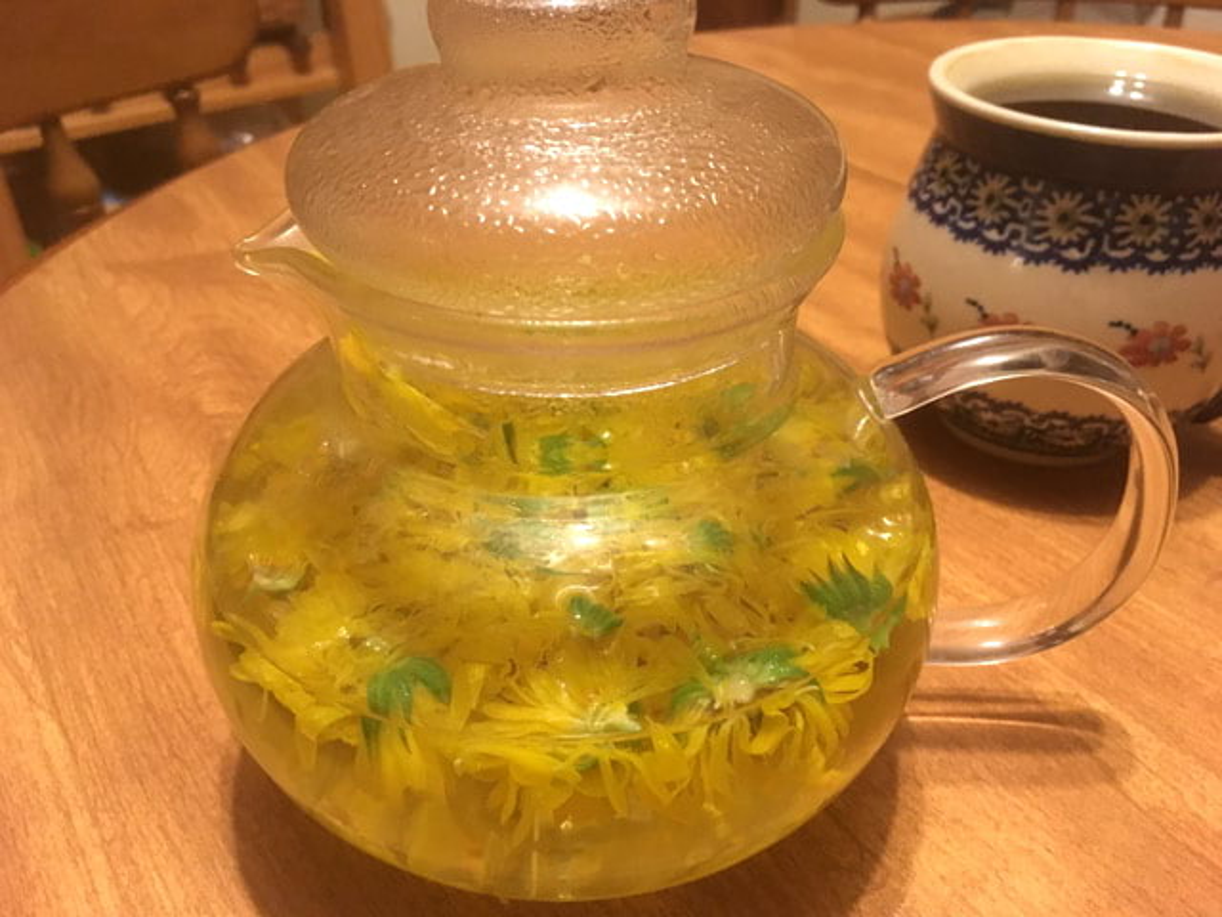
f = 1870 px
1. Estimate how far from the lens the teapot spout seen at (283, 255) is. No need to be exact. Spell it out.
thirty-five centimetres
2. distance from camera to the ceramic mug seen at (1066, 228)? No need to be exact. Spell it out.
forty-four centimetres
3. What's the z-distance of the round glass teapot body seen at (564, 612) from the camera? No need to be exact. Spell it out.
thirty-three centimetres
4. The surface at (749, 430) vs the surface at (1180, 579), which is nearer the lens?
the surface at (749, 430)
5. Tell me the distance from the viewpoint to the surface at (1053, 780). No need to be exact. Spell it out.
thirty-eight centimetres
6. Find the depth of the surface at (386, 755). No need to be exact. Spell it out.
thirty-three centimetres
